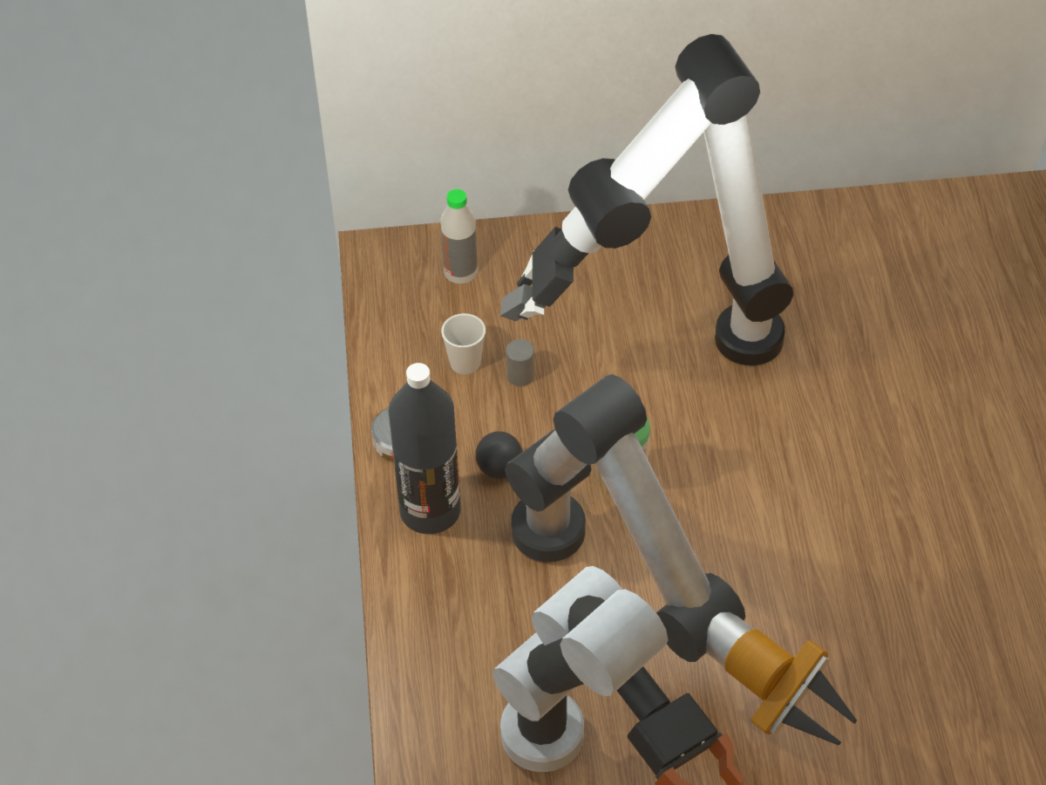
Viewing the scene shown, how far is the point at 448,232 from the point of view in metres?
2.93

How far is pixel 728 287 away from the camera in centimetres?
283.6

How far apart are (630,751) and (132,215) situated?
2.23m

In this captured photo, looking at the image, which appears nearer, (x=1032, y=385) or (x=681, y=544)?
(x=681, y=544)

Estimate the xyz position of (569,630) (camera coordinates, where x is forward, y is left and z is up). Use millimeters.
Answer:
(2238, -54, -278)

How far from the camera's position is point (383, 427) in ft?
9.17

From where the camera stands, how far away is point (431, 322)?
2.97 meters

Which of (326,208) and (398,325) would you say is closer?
(398,325)

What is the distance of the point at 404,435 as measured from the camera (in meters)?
2.55

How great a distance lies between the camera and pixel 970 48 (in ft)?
10.09

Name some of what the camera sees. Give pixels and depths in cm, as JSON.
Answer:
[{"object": "block", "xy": [515, 302], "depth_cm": 263.3}, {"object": "bottle", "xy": [424, 453], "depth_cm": 257.1}]

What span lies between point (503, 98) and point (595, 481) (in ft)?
2.20

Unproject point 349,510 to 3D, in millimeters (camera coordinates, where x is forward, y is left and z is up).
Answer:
(3785, 342, -233)

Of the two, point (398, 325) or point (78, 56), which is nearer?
point (398, 325)

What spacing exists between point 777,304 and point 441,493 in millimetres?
580

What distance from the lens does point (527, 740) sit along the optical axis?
2.48 m

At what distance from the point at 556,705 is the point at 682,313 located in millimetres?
793

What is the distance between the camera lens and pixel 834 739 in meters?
2.35
